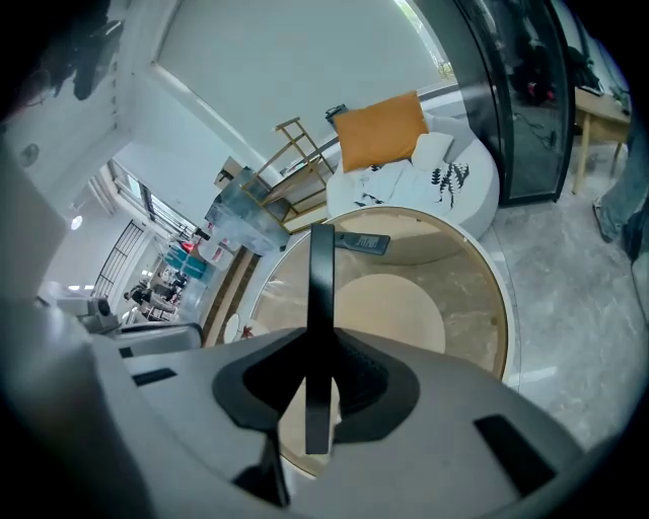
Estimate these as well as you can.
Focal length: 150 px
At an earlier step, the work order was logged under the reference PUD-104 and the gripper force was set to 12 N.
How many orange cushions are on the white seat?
There is one orange cushion on the white seat.
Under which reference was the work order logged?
The work order was logged under the reference PUD-104.
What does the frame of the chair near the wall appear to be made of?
Light-coloured wood
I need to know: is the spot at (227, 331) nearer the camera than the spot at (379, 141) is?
Yes
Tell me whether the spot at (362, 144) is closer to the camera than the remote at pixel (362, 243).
No
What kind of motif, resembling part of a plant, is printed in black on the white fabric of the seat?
Leaves
